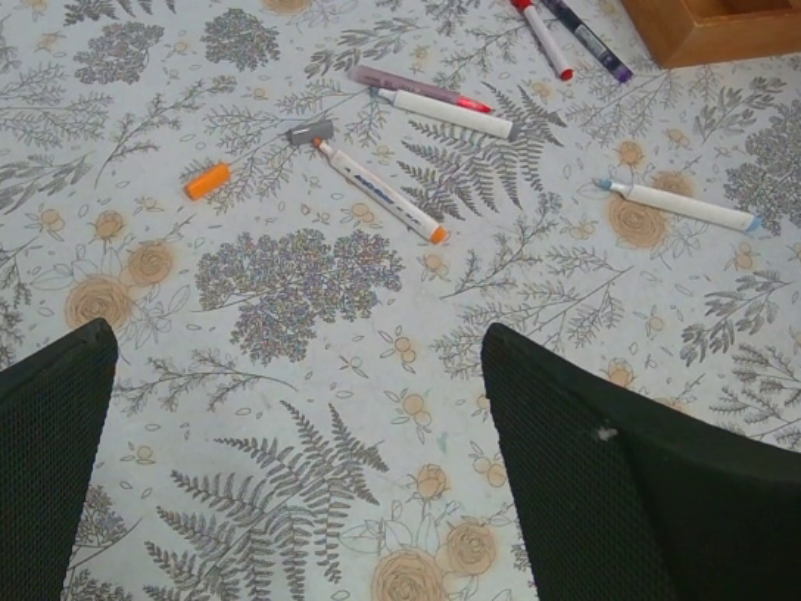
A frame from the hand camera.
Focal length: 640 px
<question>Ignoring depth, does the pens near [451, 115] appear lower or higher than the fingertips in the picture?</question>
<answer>higher</answer>
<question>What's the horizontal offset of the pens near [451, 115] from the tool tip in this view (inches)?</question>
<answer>4.1 in right</answer>
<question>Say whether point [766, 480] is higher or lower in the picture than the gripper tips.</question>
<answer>lower</answer>
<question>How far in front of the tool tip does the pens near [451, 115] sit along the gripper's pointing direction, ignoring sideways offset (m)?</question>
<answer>0.289 m</answer>
